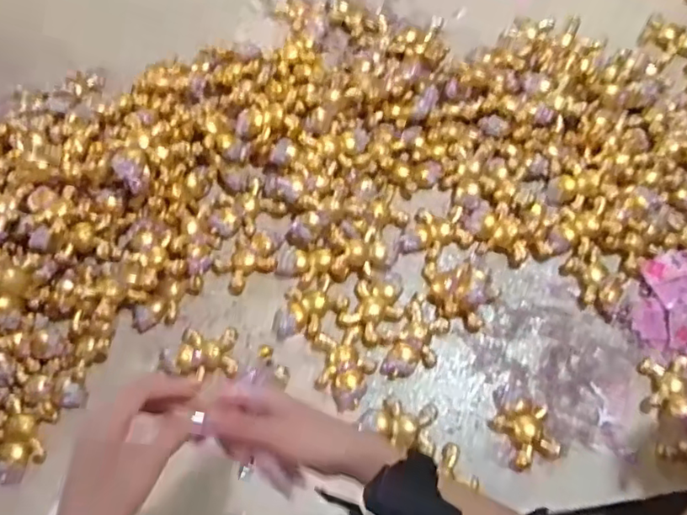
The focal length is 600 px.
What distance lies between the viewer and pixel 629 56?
1036 mm

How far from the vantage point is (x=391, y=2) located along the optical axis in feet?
3.677

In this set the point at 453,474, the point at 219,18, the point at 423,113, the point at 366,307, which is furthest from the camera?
the point at 219,18

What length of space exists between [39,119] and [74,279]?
291mm

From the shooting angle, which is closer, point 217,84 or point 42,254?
point 42,254

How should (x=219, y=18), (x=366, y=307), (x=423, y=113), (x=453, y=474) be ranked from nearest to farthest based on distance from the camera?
(x=453, y=474) → (x=366, y=307) → (x=423, y=113) → (x=219, y=18)

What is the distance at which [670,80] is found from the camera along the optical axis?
1039 millimetres

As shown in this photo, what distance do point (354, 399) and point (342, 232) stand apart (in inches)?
9.89

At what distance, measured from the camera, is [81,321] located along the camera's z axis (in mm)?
858

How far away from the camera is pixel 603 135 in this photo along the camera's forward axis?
0.986m

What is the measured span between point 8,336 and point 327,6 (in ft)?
2.511

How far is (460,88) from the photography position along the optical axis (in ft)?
3.220

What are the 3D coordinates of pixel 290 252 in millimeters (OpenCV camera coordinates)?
(-82, -7, 929)

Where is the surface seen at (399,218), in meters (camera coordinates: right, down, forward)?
(0.088, -0.062, 0.942)

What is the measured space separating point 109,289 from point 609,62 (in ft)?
2.935

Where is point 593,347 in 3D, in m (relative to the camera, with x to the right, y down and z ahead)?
(0.372, 0.134, 0.890)

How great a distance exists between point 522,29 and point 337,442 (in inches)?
35.49

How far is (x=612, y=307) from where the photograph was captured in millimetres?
898

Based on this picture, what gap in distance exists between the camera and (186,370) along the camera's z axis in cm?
85.7

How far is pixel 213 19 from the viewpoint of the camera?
1.124 meters

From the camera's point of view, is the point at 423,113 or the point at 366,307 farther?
the point at 423,113

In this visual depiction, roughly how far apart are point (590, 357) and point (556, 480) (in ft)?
0.618
